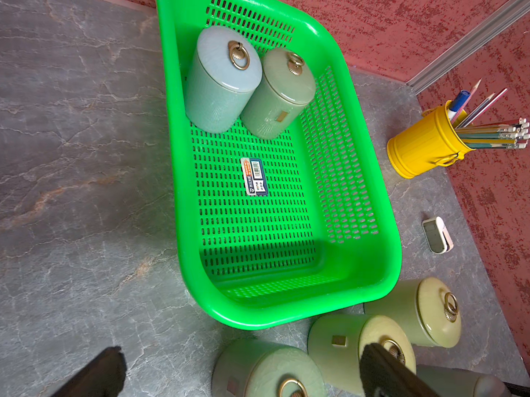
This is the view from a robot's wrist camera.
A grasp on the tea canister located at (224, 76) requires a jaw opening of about 7.6cm.
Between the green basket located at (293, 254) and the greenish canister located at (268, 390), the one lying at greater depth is the green basket.
